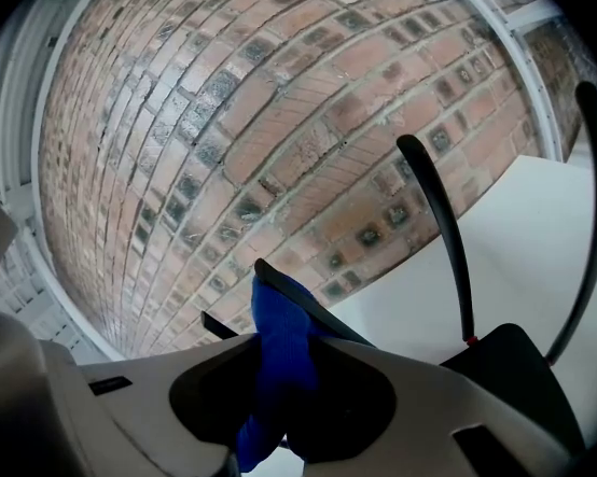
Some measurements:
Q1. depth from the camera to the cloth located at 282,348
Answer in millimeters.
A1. 76

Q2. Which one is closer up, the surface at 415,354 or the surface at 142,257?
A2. surface at 415,354

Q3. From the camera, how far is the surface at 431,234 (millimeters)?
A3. 284

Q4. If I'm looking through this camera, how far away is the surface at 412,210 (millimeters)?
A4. 271

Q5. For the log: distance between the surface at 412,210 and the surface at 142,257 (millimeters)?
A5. 691

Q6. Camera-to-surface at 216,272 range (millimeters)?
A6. 358

